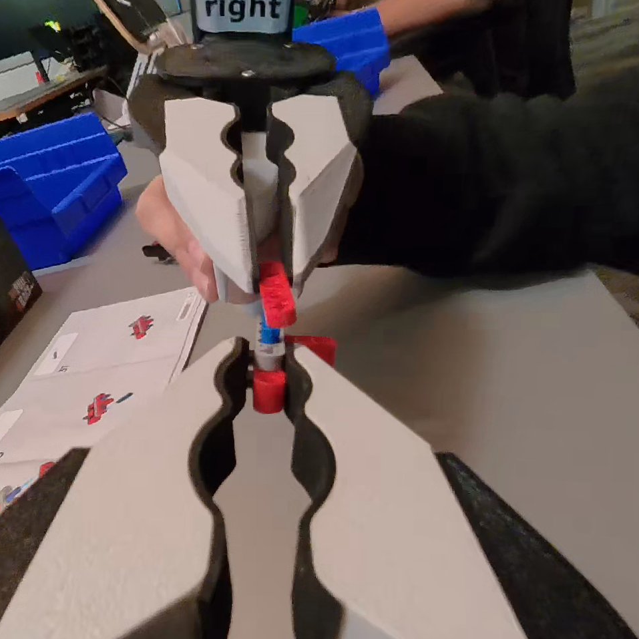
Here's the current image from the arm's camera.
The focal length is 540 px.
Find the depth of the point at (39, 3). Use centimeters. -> 529.6 centimeters
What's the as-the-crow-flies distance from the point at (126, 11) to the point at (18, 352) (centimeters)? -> 100.7 centimeters
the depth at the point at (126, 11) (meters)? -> 1.167 meters
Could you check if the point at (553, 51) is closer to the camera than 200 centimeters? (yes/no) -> yes
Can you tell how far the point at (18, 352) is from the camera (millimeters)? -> 400 millimeters
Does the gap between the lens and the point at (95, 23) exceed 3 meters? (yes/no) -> yes
